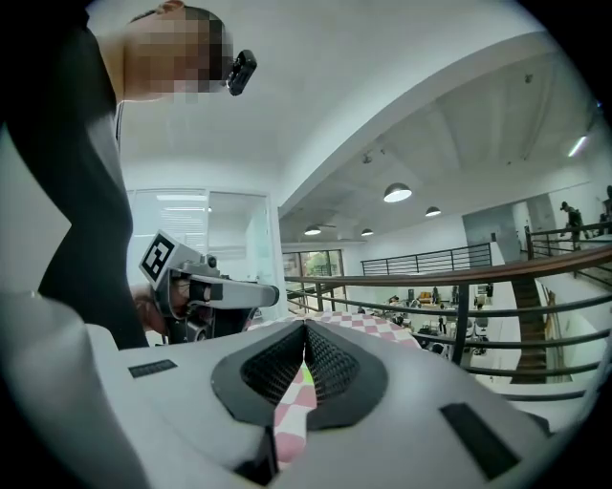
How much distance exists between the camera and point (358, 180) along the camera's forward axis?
361.5cm

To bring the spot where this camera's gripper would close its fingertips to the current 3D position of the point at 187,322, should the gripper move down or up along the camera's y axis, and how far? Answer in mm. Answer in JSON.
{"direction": "down", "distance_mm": 44}

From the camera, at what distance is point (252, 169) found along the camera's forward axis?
2.033 meters

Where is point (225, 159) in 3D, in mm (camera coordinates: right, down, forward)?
(-1245, -1366, 1816)

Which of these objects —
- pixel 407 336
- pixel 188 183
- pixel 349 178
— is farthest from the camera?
pixel 349 178

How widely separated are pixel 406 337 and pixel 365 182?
4.148 metres

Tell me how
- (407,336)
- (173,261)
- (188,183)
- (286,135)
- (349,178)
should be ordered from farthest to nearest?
(349,178)
(286,135)
(188,183)
(407,336)
(173,261)

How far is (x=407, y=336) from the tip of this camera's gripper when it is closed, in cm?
70.6

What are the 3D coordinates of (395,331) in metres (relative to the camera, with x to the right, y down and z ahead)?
(0.434, 0.406, 0.581)

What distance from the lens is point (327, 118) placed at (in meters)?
1.214

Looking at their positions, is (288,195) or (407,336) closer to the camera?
(407,336)

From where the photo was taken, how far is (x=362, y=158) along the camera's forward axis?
2.286 meters

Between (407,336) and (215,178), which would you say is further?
(215,178)

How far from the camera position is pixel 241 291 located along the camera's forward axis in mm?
156

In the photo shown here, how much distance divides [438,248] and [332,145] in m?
5.533

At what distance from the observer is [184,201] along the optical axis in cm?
149.9

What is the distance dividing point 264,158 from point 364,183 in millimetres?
2910

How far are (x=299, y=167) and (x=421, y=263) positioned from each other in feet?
18.649

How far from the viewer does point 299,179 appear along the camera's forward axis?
5.525 ft

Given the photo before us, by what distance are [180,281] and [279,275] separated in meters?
1.987

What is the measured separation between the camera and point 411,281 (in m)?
0.754

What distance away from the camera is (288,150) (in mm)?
2009

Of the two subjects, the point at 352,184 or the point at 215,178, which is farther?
the point at 352,184

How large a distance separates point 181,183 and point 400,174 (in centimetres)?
498.5

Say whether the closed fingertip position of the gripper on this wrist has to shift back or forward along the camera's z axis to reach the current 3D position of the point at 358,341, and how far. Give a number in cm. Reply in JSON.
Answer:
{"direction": "back", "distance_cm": 3.4}

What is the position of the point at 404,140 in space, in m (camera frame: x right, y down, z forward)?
(2.108, -2.351, 2.314)

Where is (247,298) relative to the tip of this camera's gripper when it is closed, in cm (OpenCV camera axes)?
(-6.2, 0.5, 5.0)
